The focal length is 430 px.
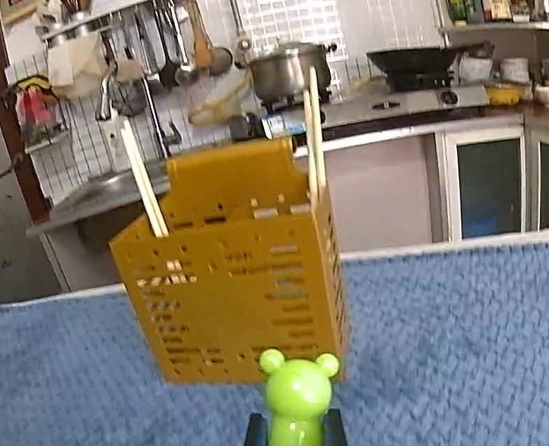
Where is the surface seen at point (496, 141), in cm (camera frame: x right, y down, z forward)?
(67.1, -27.8, 119.6)

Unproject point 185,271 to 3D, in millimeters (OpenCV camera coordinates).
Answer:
(-61, 32, 292)

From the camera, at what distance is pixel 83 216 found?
1116 mm

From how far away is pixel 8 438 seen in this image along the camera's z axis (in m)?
0.300

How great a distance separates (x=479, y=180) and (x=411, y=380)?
112.5 cm

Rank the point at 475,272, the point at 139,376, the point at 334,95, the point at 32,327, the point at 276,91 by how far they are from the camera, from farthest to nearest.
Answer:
1. the point at 334,95
2. the point at 276,91
3. the point at 32,327
4. the point at 475,272
5. the point at 139,376

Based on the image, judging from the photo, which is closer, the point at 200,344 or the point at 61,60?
the point at 200,344

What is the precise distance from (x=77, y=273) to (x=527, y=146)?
4.795 ft

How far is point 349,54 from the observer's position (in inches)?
64.56

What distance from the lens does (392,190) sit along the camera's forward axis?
1277 millimetres

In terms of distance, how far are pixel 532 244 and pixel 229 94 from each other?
4.458 ft

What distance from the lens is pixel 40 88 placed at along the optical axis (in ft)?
4.612

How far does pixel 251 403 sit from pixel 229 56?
1485 mm

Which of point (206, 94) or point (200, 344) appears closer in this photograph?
point (200, 344)

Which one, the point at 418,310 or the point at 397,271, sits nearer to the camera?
the point at 418,310

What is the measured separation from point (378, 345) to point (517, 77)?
1.663 meters

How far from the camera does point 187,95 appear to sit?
1.571 metres

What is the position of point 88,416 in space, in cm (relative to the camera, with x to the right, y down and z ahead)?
(-16.0, 15.5, 31.4)

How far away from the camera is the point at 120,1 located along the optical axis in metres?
1.397

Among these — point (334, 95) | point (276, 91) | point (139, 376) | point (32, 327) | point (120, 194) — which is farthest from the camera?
point (334, 95)

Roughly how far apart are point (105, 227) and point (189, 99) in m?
0.615

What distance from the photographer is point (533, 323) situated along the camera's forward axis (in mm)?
306

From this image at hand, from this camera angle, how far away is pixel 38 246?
1.748 meters
